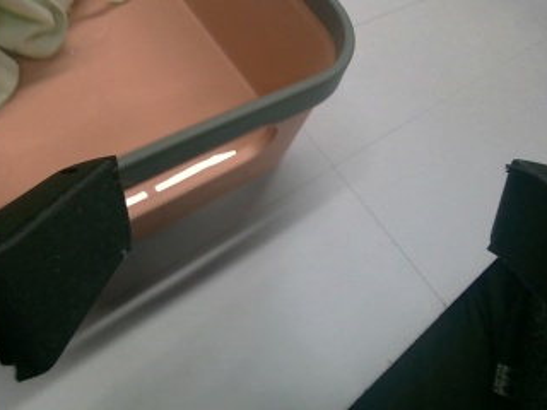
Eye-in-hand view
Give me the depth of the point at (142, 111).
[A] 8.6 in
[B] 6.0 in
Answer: [A] 8.6 in
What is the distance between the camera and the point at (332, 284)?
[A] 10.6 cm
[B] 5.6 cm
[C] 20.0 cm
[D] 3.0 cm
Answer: [C] 20.0 cm
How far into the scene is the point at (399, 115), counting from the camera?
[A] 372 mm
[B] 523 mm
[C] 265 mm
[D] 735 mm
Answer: [C] 265 mm
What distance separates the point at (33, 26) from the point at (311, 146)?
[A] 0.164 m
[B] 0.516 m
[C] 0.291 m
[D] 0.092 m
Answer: [A] 0.164 m
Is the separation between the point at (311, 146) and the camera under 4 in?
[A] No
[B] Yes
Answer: [A] No
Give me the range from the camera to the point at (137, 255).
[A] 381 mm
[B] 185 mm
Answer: [B] 185 mm
